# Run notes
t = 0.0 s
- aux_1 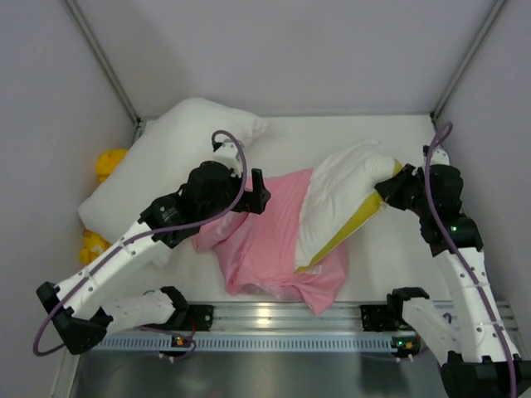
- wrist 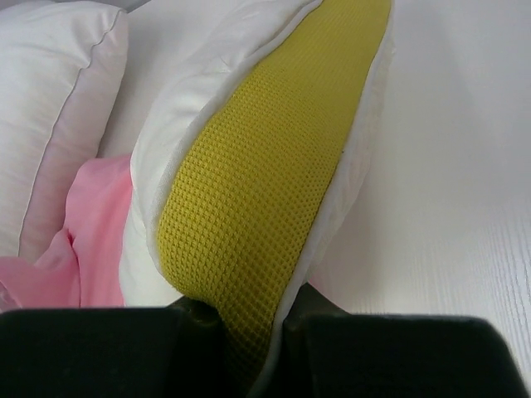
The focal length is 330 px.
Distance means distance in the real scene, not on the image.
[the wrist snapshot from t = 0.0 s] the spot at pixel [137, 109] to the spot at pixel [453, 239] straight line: 52.0 cm
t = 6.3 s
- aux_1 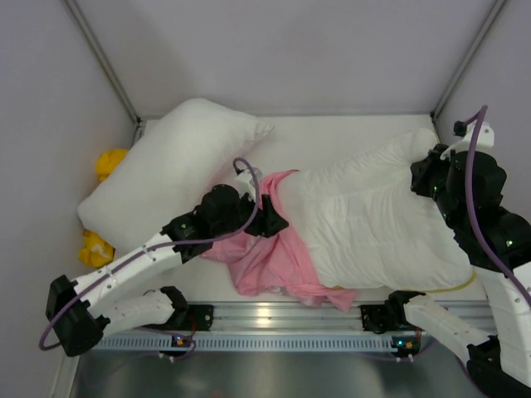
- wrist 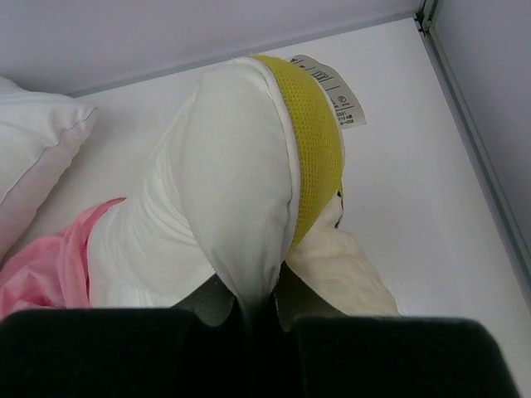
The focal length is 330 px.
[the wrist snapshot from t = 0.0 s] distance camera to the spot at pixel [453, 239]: 31.0 cm
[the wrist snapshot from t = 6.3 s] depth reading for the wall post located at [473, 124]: 55.4 cm
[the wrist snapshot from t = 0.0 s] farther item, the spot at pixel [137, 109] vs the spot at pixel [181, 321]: The spot at pixel [137, 109]
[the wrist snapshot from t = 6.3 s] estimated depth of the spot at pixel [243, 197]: 9.3 cm
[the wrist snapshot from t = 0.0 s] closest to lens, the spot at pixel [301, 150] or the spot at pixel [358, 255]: The spot at pixel [301, 150]
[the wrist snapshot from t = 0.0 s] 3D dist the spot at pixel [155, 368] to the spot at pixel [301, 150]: 6.7 cm
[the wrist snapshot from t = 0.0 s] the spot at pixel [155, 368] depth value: 3.0 cm
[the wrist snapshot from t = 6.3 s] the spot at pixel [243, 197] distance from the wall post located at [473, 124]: 60.3 cm
